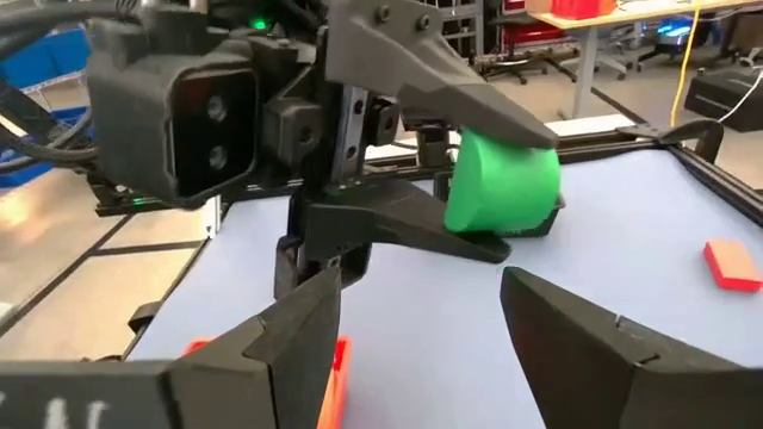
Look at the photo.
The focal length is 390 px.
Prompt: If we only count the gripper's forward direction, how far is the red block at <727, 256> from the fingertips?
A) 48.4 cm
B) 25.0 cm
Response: B

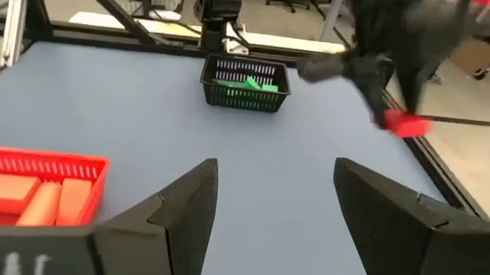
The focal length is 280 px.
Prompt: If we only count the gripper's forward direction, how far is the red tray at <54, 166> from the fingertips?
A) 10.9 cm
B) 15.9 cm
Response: B

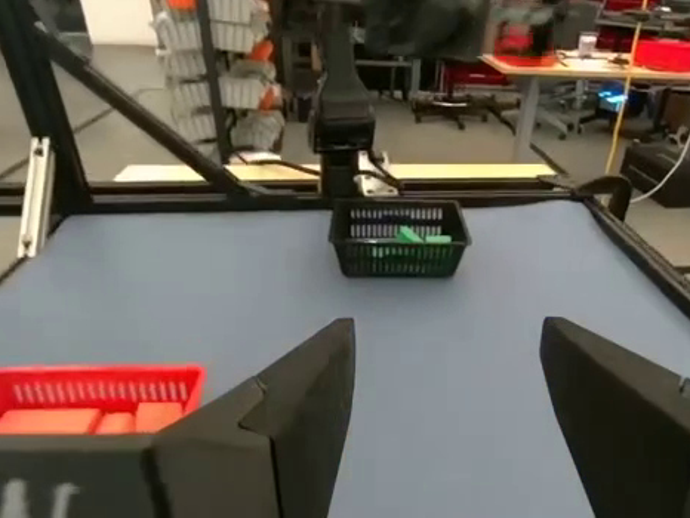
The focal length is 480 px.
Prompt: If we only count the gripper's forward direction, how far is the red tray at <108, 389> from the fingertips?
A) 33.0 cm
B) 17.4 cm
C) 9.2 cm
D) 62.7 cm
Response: B

